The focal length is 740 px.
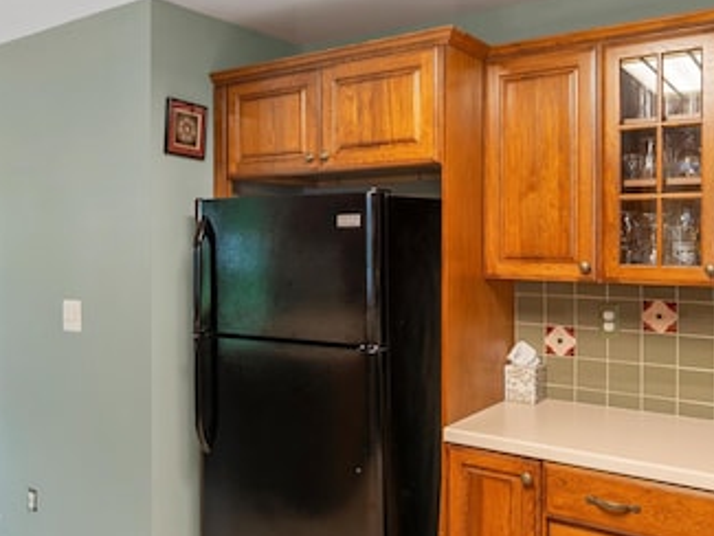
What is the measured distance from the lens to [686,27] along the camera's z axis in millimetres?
2313

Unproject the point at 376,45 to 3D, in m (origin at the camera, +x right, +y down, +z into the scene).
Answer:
(0.06, -0.75, 2.47)

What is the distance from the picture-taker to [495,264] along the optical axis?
2.65m

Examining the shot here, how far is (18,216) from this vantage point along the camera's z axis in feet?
9.96

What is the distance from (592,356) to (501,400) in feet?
1.18

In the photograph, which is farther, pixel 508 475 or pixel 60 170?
pixel 60 170

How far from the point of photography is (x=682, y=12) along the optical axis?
257 centimetres

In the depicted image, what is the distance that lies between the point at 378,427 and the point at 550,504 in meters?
0.54

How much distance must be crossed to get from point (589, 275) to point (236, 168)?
4.42ft

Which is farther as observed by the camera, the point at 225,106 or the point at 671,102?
the point at 225,106

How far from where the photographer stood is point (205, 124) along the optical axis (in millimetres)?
2849

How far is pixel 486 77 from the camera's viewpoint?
2638 millimetres

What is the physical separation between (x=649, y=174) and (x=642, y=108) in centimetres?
21

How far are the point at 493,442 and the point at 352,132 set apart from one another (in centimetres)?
111

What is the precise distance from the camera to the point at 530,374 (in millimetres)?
2802

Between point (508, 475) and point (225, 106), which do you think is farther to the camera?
point (225, 106)

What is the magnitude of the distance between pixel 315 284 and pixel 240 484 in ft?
2.63

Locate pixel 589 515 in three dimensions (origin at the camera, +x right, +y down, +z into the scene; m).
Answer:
(0.65, 0.69, 2.21)

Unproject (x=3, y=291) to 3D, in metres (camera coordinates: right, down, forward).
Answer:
(-1.56, 0.10, 3.11)

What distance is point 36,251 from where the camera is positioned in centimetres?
297

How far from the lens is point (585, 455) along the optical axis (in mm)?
2199
